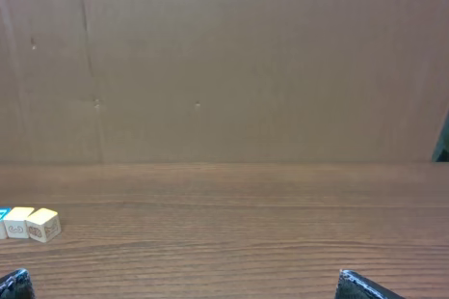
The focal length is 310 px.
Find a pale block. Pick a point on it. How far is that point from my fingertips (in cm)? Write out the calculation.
Where the fingertips would meet: at (181, 287), depth ≈ 9.5 cm
Pale block: at (42, 222), depth ≈ 39.7 cm
Ahead = object depth - fingertip depth = 39.7 - 9.5 = 30.2 cm
Right of the fingertips ≈ -17.7 cm
Down from the fingertips ≈ 2.9 cm
Distance = √(ahead² + right² + down²) = √(30.2² + (-17.7)² + 2.9²) = 35.1 cm
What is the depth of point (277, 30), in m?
0.519
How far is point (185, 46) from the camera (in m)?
0.536
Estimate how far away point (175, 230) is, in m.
0.427
